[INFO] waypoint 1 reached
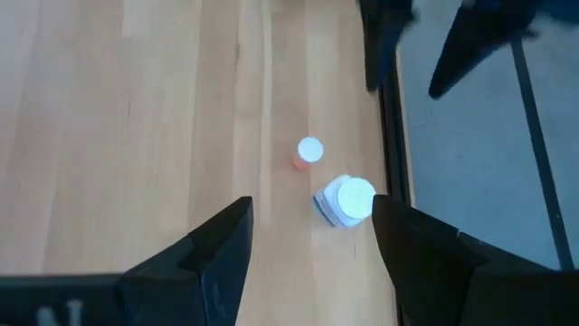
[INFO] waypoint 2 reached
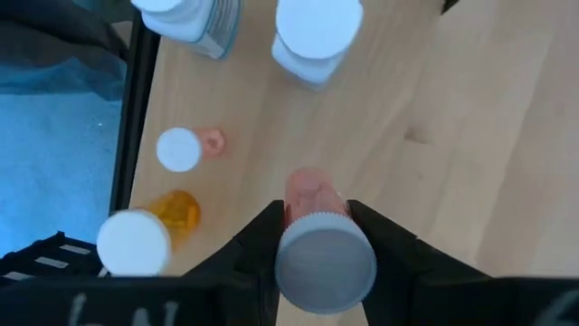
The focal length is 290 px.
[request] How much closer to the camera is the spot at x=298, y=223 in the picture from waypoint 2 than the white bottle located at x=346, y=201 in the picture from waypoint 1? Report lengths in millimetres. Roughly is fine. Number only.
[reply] 201
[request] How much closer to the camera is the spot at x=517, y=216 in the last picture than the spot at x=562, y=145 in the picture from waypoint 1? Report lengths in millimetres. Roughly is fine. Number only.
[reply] 1176
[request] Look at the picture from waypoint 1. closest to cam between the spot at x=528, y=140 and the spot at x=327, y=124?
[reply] spot at x=327, y=124
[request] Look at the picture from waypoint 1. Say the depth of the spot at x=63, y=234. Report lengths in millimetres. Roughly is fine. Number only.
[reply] 308
